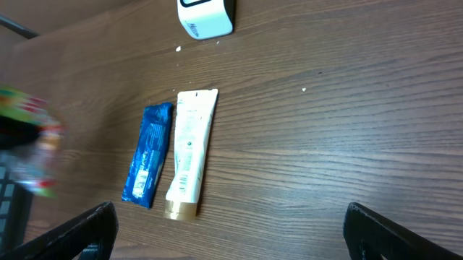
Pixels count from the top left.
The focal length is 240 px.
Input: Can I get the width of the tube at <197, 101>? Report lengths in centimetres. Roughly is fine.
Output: roughly 5 cm
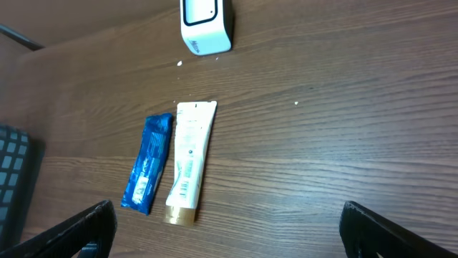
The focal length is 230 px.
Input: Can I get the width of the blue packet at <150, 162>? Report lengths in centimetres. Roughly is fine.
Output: roughly 5 cm
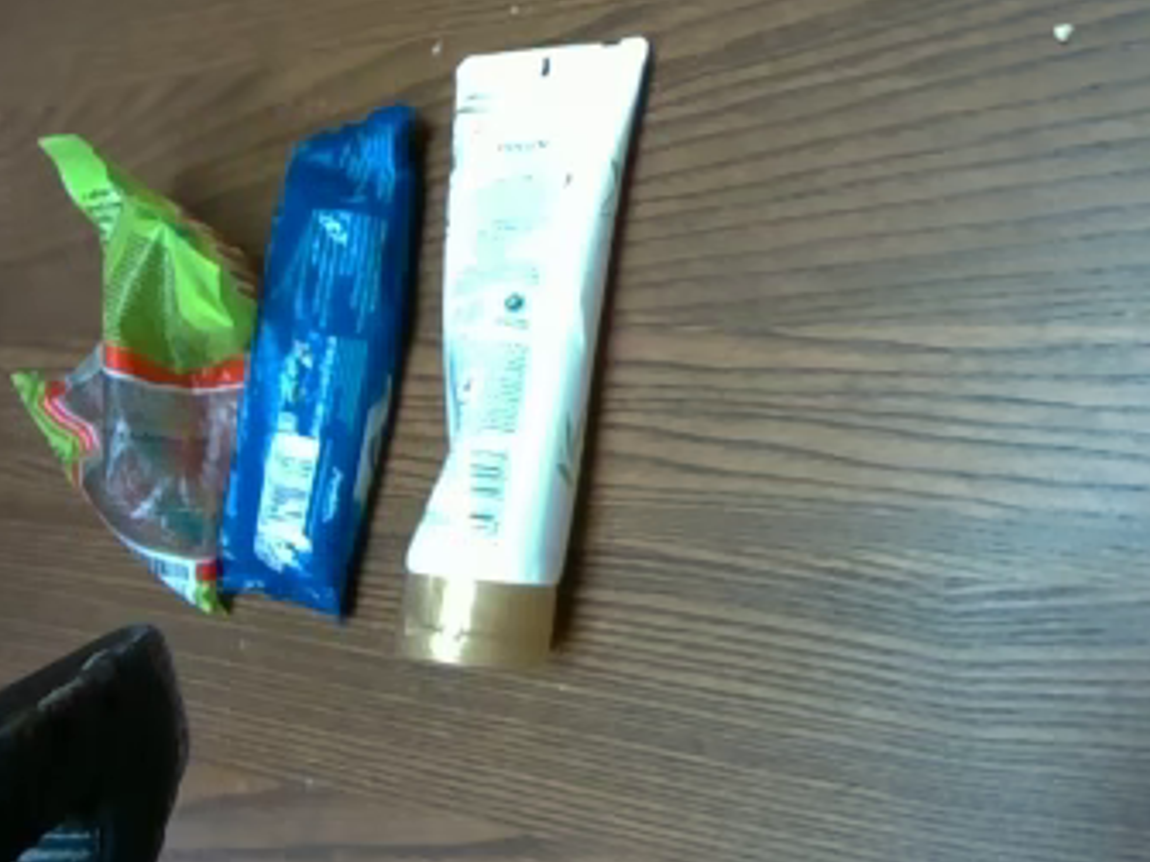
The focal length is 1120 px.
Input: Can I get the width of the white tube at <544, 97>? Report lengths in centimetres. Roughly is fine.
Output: roughly 5 cm
